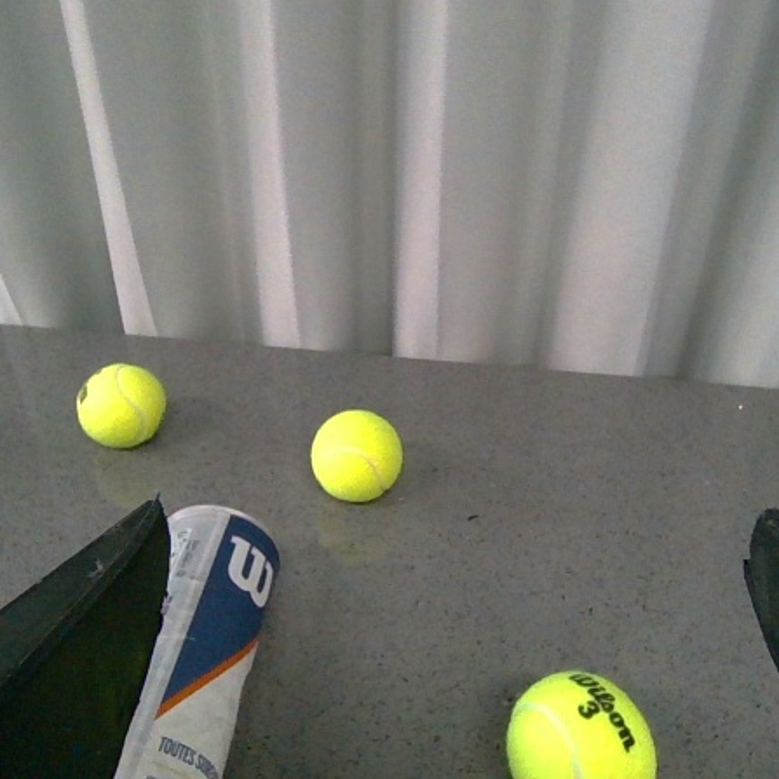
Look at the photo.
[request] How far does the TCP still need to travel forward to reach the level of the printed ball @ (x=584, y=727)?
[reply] Roughly 11.1 cm ahead of the tips.
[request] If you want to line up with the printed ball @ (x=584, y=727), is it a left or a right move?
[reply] Right, no doubt.
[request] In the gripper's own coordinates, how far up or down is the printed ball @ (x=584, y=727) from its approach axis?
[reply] Move the gripper 22.3 cm down.
